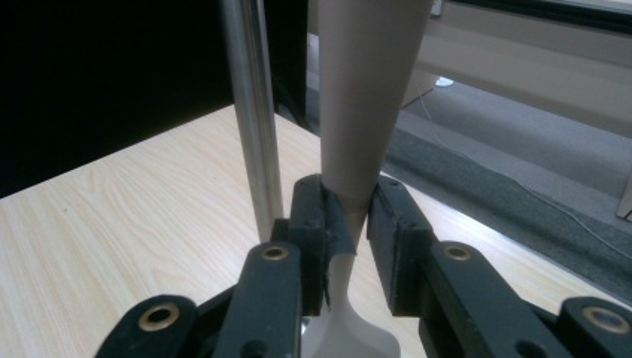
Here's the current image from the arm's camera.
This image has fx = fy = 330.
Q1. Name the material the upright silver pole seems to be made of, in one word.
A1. Metal

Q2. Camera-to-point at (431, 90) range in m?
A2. About 2.42 m

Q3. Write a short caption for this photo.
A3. Gripper holding a pale handle

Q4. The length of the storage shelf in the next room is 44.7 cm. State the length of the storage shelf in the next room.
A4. The storage shelf in the next room is 44.7 cm long.

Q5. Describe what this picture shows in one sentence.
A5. A dark two-fingered gripper holds a pale, rod-like object above a light wood-grain surface, with a silver pole behind it and a grey carpeted floor beyond.

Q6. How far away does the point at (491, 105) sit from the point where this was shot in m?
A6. About 2.28 m

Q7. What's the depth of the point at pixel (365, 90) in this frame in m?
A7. About 0.07 m

